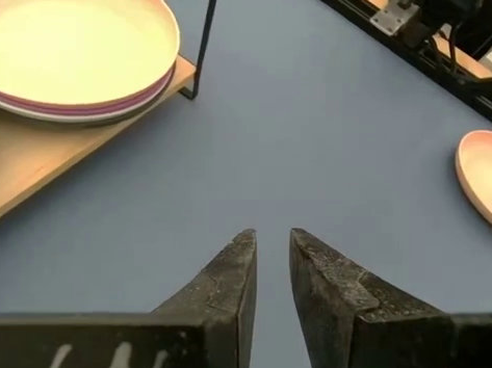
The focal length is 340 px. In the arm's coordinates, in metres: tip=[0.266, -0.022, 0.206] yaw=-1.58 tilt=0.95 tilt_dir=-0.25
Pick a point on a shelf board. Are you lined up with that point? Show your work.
Shelf board: at (28, 152)
Going straight down, the gripper lands at: (178, 341)
Gap right in the image ~ -0.145 m
Gap up in the image ~ 0.132 m
Image right, in the arm's axes = (cos(yaw), sin(yaw)) = (cos(-1.58), sin(-1.58)) = (-0.009, -1.000)
Image up, in the arm's axes = (-sin(yaw), cos(yaw)) = (1.000, -0.009)
Move = gap right * image right + gap up * image up = -0.145 * (-0.009, -1.000) + 0.132 * (1.000, -0.009) = (0.133, 0.144) m
Goal = tip + move = (0.266, -0.022) + (0.133, 0.144) = (0.399, 0.122) m
Distance to move = sqrt(0.133**2 + 0.144**2) = 0.196 m
Lined up (within 0.02 m)? 0.196 >= 0.02, so no
